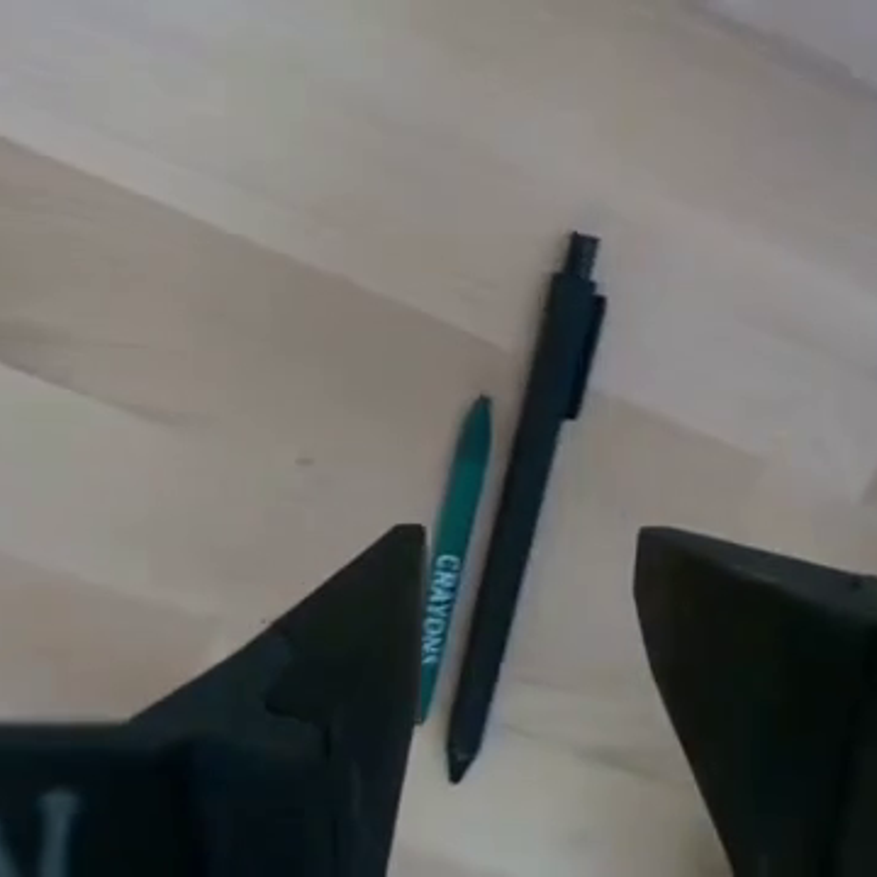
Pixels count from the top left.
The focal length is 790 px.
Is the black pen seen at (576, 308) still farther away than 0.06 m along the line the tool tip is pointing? yep
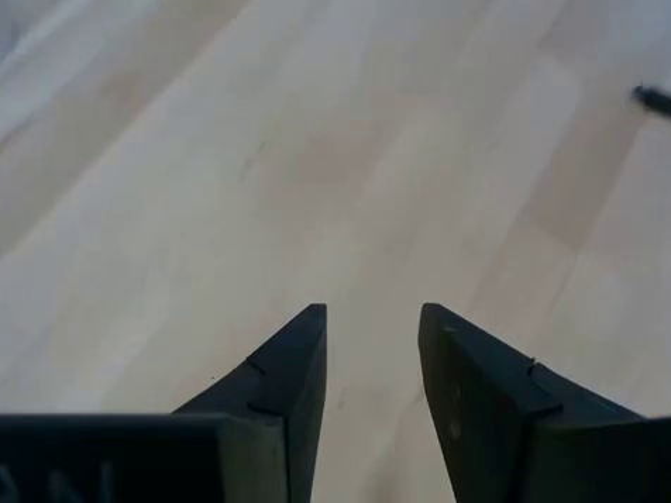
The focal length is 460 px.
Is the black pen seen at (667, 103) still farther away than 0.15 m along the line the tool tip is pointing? yep
